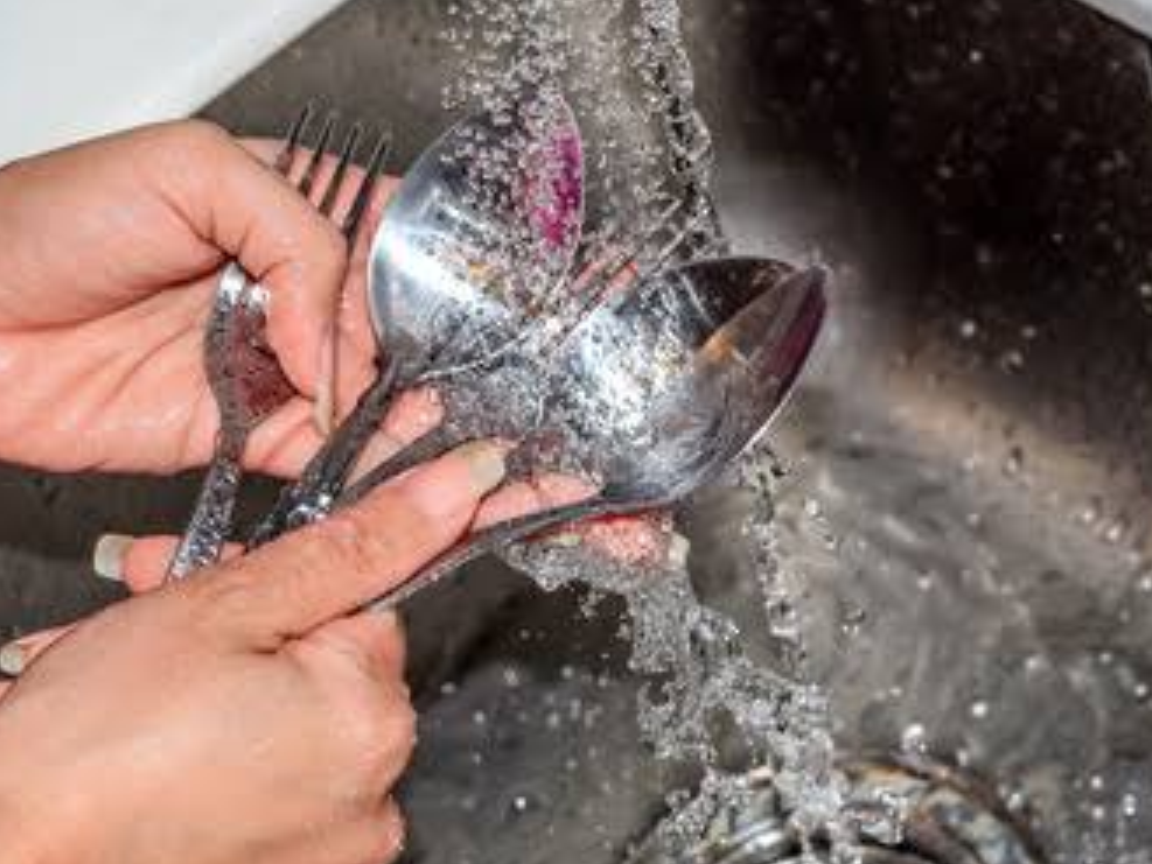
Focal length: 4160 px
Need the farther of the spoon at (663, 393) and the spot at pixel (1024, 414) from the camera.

The spot at pixel (1024, 414)

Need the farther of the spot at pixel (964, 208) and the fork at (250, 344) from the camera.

The spot at pixel (964, 208)

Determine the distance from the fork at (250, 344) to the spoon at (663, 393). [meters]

About 0.091 meters

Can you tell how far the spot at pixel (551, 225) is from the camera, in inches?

About 36.5 inches

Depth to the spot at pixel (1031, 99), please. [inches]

About 39.6 inches

